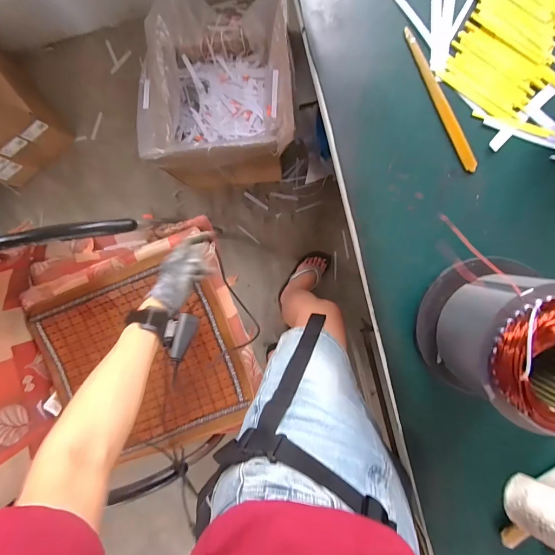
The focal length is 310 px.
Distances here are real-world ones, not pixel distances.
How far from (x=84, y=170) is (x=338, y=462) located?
128.8 cm

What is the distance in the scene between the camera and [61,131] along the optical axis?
3.820 feet

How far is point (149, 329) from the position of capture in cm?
43.4

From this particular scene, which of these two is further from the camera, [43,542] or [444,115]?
[444,115]

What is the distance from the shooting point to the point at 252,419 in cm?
44.9

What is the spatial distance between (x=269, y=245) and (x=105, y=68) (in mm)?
889

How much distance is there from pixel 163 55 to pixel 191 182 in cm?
39.7

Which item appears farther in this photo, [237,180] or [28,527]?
[237,180]

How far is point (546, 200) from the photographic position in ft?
1.488

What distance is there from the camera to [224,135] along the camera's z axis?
3.151 feet

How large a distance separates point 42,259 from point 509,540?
1046 millimetres

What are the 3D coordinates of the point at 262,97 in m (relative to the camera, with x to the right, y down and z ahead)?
(-0.046, -0.537, 0.935)

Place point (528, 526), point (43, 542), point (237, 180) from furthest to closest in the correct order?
point (237, 180), point (528, 526), point (43, 542)

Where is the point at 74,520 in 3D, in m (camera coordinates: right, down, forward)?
(-0.129, 0.154, 0.200)

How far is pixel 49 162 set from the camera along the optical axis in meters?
1.178

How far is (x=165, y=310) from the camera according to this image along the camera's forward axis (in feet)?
1.475

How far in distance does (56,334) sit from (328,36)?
0.784m

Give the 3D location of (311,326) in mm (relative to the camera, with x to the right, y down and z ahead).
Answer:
(66, 94, 606)

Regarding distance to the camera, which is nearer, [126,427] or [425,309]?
[126,427]

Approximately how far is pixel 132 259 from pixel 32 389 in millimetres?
364

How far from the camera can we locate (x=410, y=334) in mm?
468

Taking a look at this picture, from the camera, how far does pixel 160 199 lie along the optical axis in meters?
1.182

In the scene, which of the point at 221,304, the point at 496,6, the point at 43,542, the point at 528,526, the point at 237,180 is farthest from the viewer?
the point at 237,180
